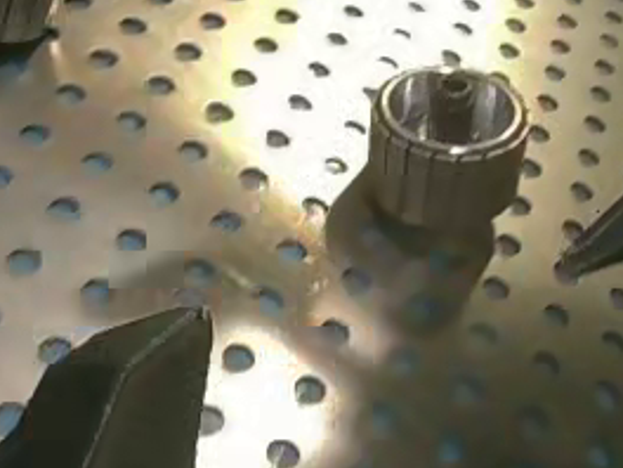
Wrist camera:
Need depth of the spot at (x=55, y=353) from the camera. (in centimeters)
Approximately 16.9 cm
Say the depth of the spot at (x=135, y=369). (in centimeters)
Approximately 8.2 cm
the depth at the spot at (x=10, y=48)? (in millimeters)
Approximately 218 mm
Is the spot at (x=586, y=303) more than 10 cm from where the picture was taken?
Yes
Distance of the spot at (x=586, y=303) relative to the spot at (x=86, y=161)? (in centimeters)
Approximately 11.9 cm
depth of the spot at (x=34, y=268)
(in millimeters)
Approximately 181 mm
